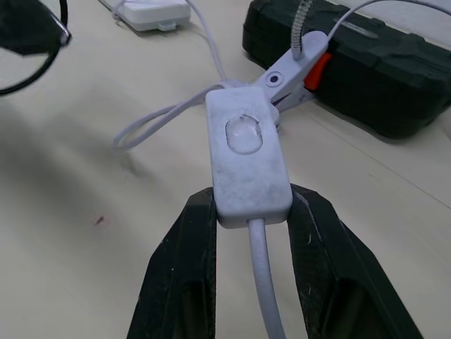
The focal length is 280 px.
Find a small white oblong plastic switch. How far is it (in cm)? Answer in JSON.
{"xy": [251, 181], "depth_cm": 8.8}
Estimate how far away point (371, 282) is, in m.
0.06
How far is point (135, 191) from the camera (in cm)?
20.9
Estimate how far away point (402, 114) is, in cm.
26.8
